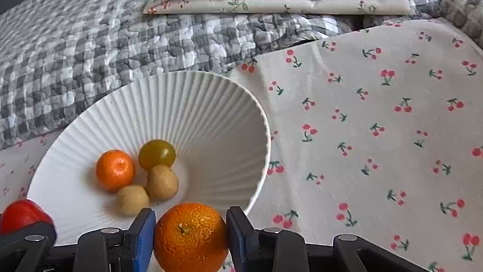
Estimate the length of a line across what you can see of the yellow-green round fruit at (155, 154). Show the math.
True size ≈ 3.2 cm
Endpoints: (138, 158), (175, 150)
Size in the image = √((175 − 138)² + (158 − 150)²) = 38 px
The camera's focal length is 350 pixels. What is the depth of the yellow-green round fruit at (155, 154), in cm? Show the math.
Distance = focal length × true size ÷ size in the image = 350 × 3.2 ÷ 38 = 29.5 cm
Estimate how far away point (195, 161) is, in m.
0.283
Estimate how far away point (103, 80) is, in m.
0.381
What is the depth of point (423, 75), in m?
0.239
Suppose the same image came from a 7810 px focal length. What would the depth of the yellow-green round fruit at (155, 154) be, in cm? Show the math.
Distance = focal length × true size ÷ size in the image = 7810 × 3.2 ÷ 38 = 657.7 cm
